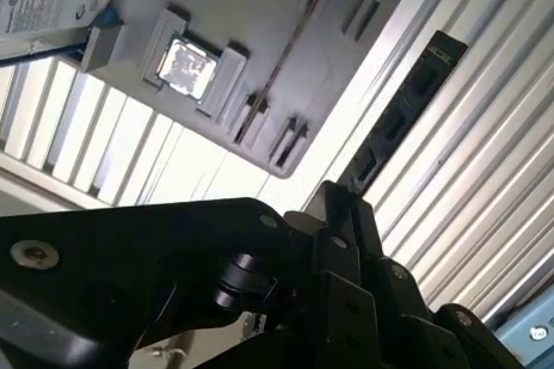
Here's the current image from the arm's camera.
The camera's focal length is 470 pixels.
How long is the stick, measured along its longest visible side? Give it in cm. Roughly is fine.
5cm
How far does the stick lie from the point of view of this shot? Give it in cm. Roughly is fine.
14cm
